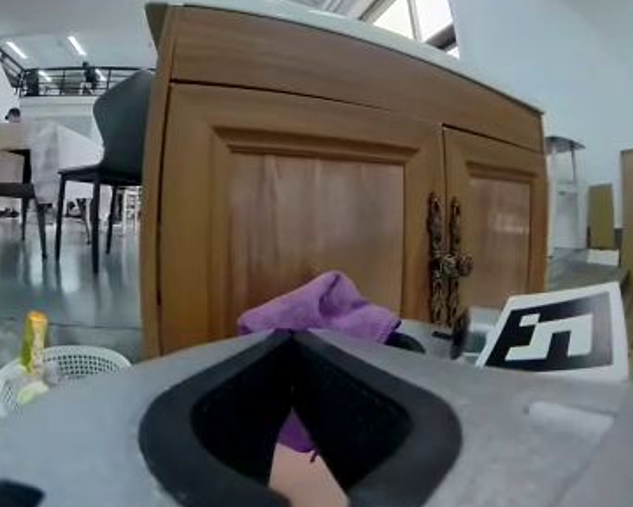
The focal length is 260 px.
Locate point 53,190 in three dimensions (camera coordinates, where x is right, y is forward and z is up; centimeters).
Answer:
(-119.7, 85.7, 23.4)

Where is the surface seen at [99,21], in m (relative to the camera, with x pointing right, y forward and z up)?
(-4.625, 3.173, 4.741)

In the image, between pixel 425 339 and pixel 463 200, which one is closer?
pixel 425 339

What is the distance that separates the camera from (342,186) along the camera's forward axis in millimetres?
231

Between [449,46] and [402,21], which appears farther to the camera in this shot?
[402,21]

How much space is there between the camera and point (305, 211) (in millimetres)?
221

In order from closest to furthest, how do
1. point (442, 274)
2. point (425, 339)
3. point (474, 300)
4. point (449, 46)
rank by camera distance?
point (425, 339), point (442, 274), point (474, 300), point (449, 46)

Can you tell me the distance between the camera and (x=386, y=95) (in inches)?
8.94

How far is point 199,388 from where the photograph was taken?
0.224 ft

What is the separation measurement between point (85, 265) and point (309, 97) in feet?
4.089

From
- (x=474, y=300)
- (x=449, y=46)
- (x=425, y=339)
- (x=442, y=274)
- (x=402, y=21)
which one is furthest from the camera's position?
(x=402, y=21)

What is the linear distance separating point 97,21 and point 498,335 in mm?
7407

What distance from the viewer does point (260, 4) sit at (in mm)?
165

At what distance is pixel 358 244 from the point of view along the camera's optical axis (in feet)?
0.806

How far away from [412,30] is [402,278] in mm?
4673

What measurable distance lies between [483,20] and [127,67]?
6762mm

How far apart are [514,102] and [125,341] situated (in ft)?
2.802

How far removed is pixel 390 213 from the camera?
9.99 inches

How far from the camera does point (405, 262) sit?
0.266 meters

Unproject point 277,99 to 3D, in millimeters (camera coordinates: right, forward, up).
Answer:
(-30, 188, 124)

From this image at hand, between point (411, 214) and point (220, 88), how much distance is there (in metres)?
0.211

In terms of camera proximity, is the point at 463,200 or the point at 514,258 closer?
the point at 463,200

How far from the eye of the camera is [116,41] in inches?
149.04
